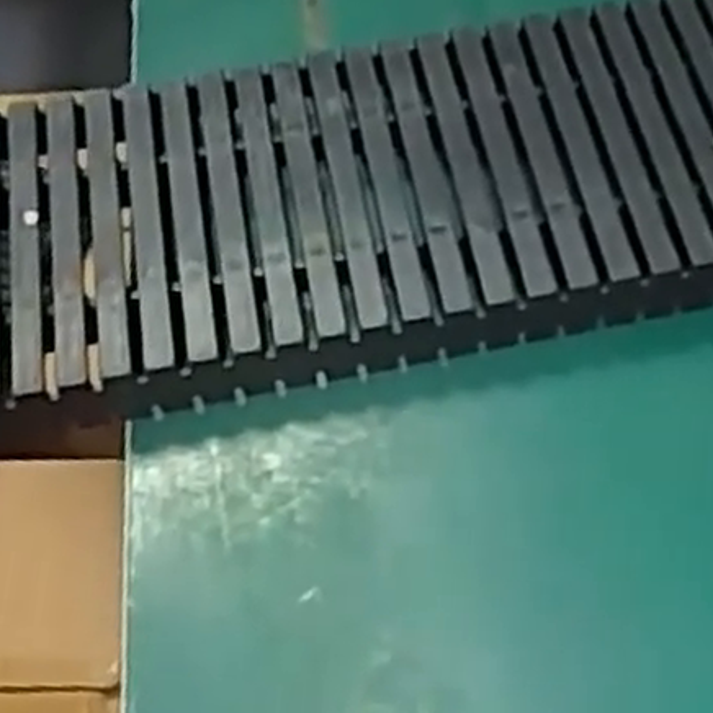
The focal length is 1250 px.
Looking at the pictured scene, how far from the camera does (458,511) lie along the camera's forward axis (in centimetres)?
44.0

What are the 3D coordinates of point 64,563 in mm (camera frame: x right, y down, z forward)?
(-219, 154, 973)

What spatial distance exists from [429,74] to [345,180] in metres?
0.059

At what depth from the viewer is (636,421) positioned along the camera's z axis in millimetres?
449

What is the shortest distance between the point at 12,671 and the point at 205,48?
1.729 ft

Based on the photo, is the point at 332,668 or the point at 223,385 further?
the point at 223,385

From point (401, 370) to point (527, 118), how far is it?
11.5 cm

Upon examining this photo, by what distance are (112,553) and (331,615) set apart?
0.576m

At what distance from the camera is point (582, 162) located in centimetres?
47.8

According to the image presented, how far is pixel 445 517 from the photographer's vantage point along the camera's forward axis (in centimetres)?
43.9

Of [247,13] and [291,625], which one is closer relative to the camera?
[291,625]

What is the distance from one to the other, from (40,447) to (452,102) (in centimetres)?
62.4

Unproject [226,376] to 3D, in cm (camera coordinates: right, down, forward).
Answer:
(-4.6, 0.7, 45.4)

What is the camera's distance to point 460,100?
0.492 metres

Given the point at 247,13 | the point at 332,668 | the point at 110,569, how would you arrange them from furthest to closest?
the point at 110,569
the point at 247,13
the point at 332,668

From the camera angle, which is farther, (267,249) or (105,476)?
(105,476)

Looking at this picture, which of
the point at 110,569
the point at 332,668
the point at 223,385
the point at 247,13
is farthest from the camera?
the point at 110,569

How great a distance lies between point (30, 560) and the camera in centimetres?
98.0

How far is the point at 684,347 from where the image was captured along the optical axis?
46.2cm

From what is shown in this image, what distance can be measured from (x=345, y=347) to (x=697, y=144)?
0.514ft

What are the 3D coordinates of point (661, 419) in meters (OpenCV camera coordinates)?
(0.111, 0.022, 0.449)

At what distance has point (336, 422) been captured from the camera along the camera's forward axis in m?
0.465

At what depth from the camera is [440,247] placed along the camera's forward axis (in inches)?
17.94
